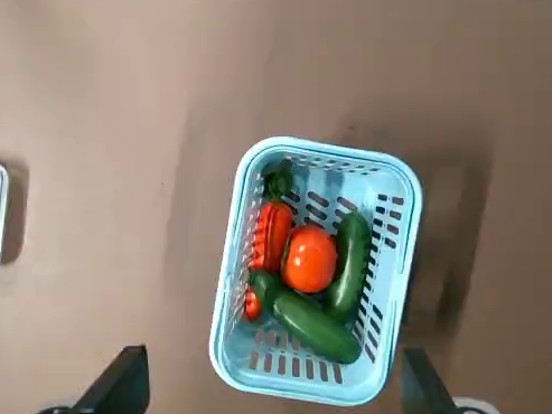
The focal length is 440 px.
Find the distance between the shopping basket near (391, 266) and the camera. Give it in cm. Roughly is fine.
49 centimetres.
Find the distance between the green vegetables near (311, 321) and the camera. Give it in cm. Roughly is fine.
53 centimetres.
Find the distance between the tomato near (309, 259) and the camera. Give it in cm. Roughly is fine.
53 centimetres.
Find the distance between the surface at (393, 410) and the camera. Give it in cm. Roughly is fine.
62 centimetres.
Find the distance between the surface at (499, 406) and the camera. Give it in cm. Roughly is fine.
62 centimetres.
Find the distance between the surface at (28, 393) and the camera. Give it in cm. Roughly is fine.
64 centimetres.
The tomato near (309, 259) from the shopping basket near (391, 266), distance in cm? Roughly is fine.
10 centimetres.
